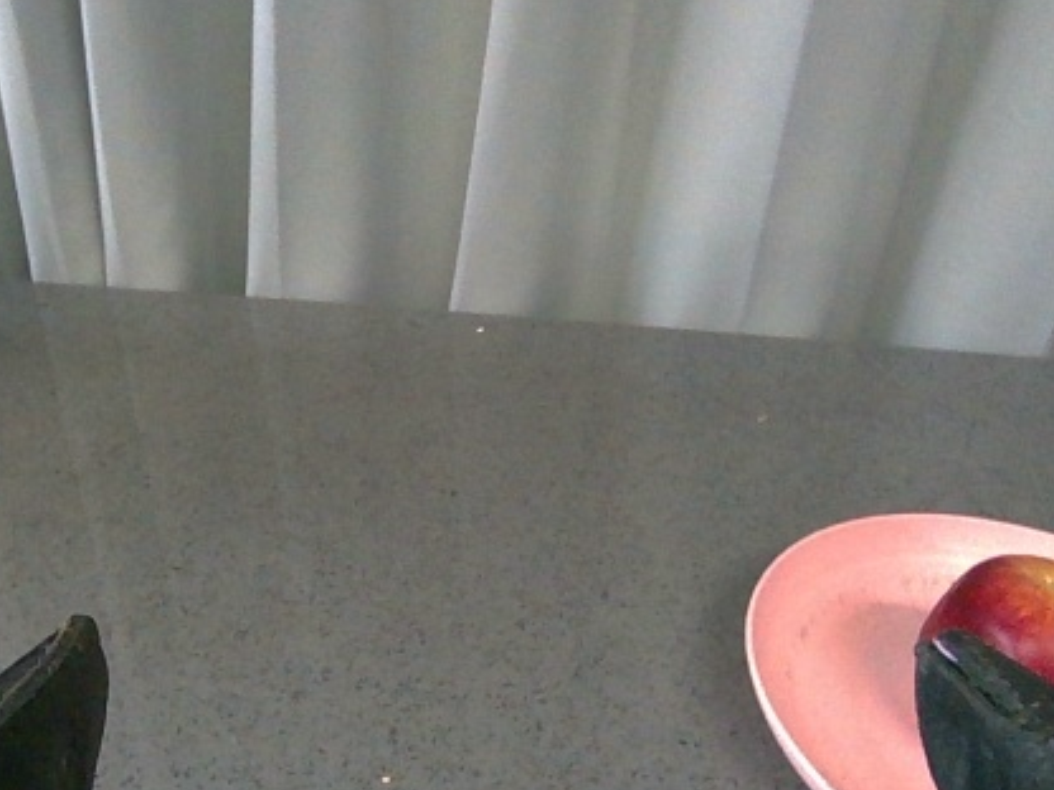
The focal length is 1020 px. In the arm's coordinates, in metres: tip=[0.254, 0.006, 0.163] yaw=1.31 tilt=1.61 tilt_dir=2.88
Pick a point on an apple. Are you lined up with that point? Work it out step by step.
Apple: pixel (1047, 631)
Going straight down, the gripper lands: below the picture
Offset right in the picture ~ 0.224 m
Offset up in the picture ~ 0.207 m
Picture right, in the arm's axes = (cos(yaw), sin(yaw)) = (cos(1.31), sin(1.31)) = (0.258, 0.966)
Picture up, in the arm's axes = (-sin(yaw), cos(yaw)) = (-0.966, 0.258)
Move = offset right * picture right + offset up * picture up = 0.224 * (0.258, 0.966) + 0.207 * (-0.966, 0.258) = (-0.142, 0.270) m
Goal = tip + move = (0.254, 0.006) + (-0.142, 0.270) = (0.112, 0.276) m
Distance to move = sqrt((-0.142)**2 + 0.270**2) = 0.305 m
Lined up (within 0.02 m)? 0.305 >= 0.02, so no
